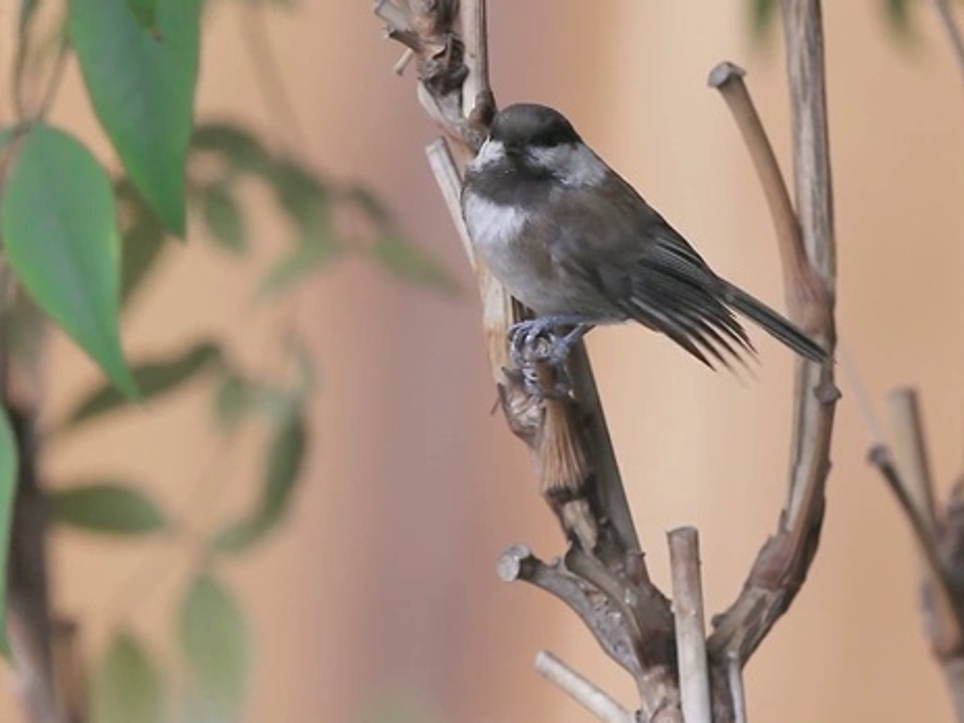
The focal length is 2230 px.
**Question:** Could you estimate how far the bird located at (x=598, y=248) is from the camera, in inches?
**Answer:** The camera is 22.7 inches from the bird located at (x=598, y=248).

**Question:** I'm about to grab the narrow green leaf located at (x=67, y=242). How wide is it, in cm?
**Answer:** My estimate is 3.0 centimeters.

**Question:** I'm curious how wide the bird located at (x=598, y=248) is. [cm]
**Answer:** 5.3 centimeters, roughly.

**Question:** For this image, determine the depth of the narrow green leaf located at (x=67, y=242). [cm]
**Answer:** 60.1 centimeters from the camera.

